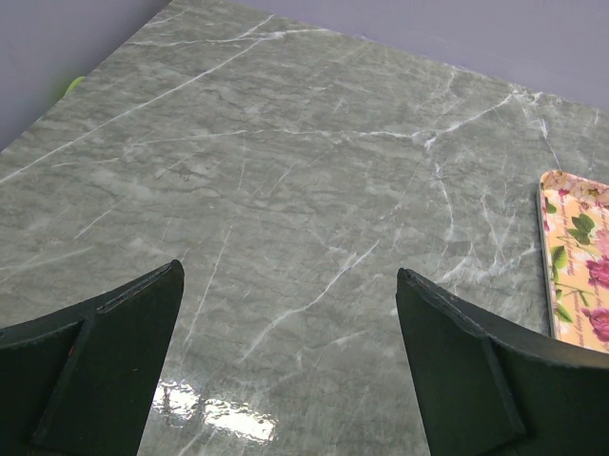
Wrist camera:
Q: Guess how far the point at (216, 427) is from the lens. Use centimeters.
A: approx. 19.7 cm
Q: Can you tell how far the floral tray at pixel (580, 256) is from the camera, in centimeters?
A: approx. 29.5 cm
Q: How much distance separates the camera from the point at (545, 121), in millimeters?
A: approx. 404 mm
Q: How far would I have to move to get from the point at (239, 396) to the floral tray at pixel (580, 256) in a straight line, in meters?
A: approx. 0.283 m
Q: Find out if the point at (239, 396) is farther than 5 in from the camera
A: yes
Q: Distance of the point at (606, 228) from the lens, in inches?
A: approx. 12.5 in
